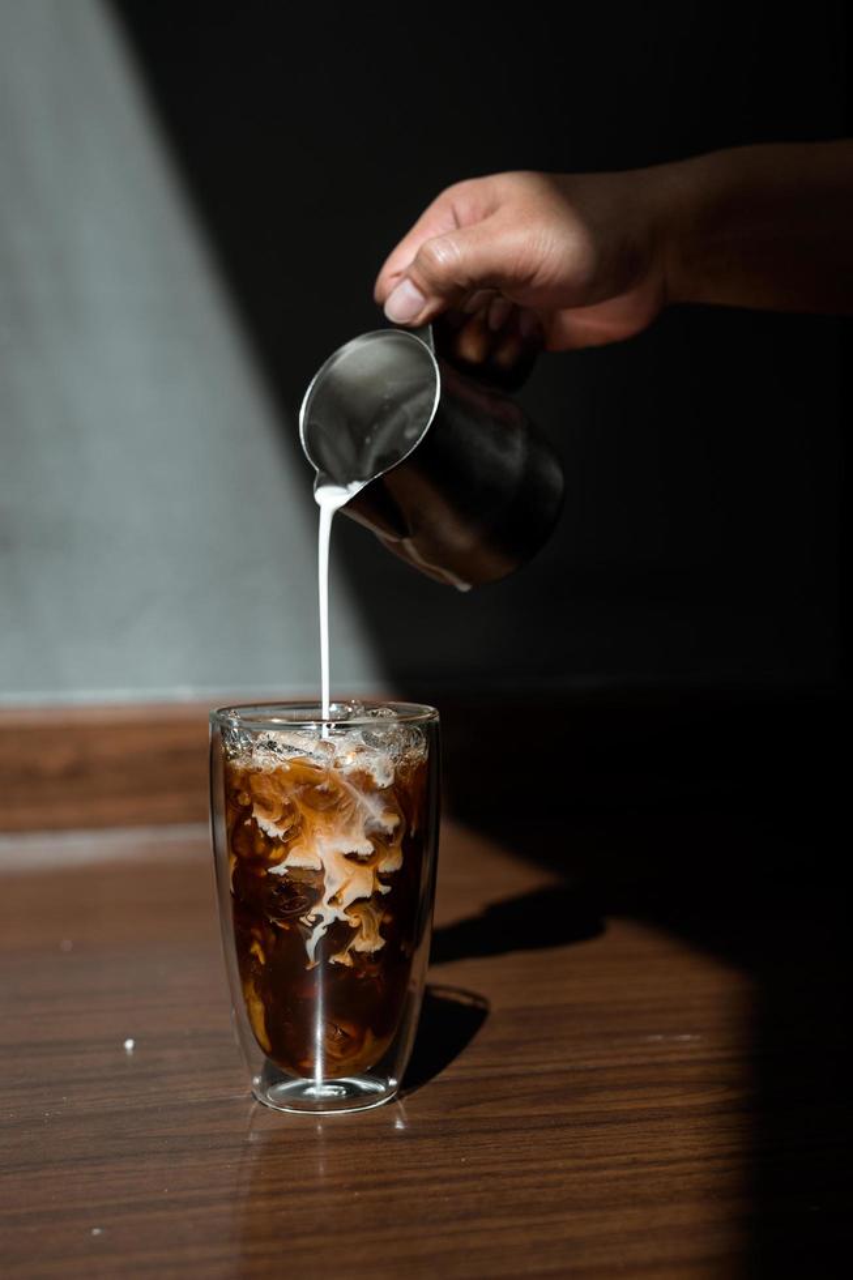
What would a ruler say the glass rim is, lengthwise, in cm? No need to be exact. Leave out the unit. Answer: 8
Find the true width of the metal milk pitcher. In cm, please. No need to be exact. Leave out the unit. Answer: 7
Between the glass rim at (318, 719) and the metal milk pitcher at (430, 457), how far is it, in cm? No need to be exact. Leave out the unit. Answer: 12
